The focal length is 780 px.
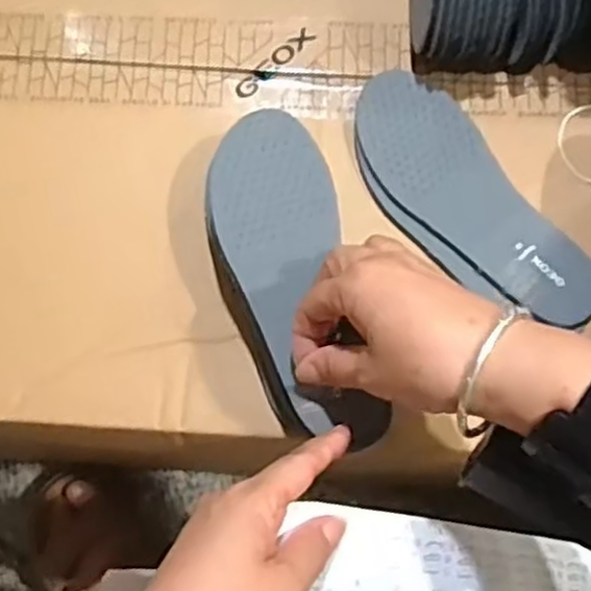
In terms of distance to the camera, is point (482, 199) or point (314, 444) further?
point (482, 199)

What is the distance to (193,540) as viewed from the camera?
322mm

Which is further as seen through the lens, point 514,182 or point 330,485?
point 330,485

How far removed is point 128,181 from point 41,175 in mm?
58

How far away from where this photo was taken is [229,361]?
0.461 meters

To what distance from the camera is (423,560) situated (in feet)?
1.276

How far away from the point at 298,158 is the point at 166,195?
0.093m

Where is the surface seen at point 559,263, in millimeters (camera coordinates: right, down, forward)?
(157, -19, 470)

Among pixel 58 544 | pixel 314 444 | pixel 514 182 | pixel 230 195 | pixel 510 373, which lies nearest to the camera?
pixel 510 373

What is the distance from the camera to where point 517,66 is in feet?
1.664

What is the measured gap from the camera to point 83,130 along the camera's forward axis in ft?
1.649

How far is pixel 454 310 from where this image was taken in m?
0.329

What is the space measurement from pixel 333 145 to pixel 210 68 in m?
0.098

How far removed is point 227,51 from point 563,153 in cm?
22.7

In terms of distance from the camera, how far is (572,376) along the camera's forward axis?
0.302 metres

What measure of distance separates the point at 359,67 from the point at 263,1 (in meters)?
0.093

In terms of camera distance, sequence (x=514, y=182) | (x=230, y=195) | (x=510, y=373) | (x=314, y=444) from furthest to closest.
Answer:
(x=514, y=182)
(x=230, y=195)
(x=314, y=444)
(x=510, y=373)

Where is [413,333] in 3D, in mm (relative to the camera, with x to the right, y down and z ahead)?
(50, 16, 331)

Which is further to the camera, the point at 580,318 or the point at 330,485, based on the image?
the point at 330,485

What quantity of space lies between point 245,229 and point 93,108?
14.8 cm

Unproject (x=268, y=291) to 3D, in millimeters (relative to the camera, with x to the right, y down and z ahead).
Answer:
(-15, -2, 435)

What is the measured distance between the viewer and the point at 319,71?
1.692 feet

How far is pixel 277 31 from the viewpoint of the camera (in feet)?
1.713
